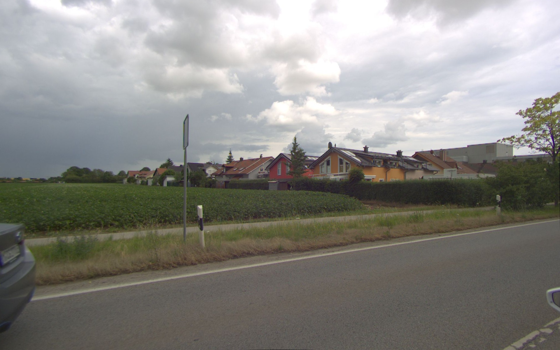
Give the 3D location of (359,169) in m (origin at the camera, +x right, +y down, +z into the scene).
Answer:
(8.12, -0.82, 30.03)

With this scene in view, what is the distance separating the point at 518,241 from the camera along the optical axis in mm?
7186

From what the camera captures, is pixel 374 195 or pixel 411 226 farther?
pixel 374 195

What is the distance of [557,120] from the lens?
17565 mm

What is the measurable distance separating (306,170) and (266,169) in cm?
1744

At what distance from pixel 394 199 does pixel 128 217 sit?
21.8m

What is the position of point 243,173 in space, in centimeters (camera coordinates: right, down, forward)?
(-826, -67, 6102)

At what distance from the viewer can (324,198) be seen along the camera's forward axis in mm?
17732

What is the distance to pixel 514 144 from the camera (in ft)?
67.3

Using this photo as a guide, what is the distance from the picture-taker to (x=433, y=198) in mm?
22843

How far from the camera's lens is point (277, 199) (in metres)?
17.3

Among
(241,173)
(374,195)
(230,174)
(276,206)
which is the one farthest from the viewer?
(230,174)

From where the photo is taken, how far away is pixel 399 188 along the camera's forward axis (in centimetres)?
2575

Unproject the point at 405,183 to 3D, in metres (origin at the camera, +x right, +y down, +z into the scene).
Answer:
(10.77, 0.57, 25.09)

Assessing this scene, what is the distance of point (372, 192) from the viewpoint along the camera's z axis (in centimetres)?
2801

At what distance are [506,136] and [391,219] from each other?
52.7 feet

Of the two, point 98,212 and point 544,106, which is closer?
point 98,212

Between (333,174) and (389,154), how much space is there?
1027cm

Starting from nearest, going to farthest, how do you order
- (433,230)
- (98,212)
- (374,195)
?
(433,230)
(98,212)
(374,195)

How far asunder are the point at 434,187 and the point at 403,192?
3.06 m

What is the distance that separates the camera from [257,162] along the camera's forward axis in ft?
197

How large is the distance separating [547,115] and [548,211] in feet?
23.8
